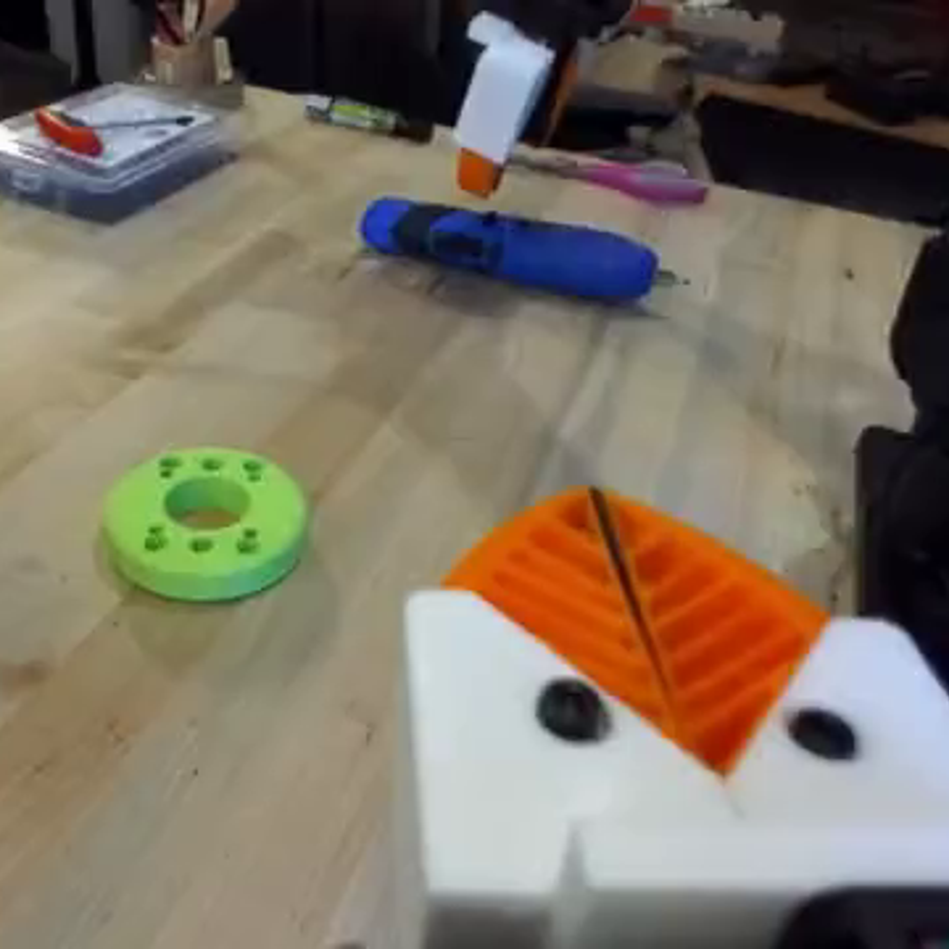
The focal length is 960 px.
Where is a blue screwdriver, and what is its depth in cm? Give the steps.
Pixel: (568, 259)
Edge pixels: (361, 217), (679, 281)
Size in pixels = √((679 - 361)² + (281 - 217)²) = 324 px
Physical size ≈ 23.8 cm
Distance = focal length · physical size / size in pixels = 960 · 23.8 / 324 = 70.5 cm
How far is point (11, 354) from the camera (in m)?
0.547
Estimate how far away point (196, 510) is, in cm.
44.4
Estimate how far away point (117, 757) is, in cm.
33.7
